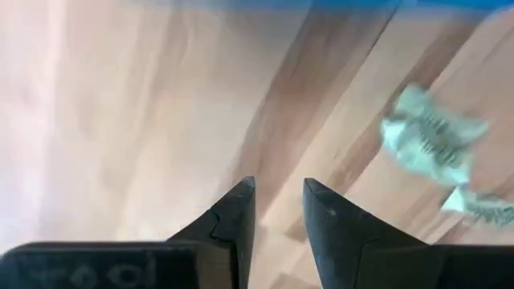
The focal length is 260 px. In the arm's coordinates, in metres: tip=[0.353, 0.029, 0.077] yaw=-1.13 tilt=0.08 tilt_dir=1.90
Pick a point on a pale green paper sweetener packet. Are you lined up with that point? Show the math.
Pale green paper sweetener packet: pixel (429, 136)
Spot straight below the gripper: (282, 140)
Gap right in the image ≈ 0.092 m
Gap up in the image ≈ 0.006 m
Image right, in the arm's axes = (cos(yaw), sin(yaw)) = (cos(-1.13), sin(-1.13)) = (0.427, -0.904)
Image up, in the arm's axes = (-sin(yaw), cos(yaw)) = (0.904, 0.427)
Move = gap right × image right + gap up × image up = 0.092 × (0.427, -0.904) + 0.006 × (0.904, 0.427) = (0.045, -0.081) m
Goal = tip + move = (0.353, 0.029) + (0.045, -0.081) = (0.398, -0.052) m
Distance to move = √(0.045² + (-0.081)²) = 0.093 m
Lined up (within 0.02 m)? 0.093 ≥ 0.02, so no
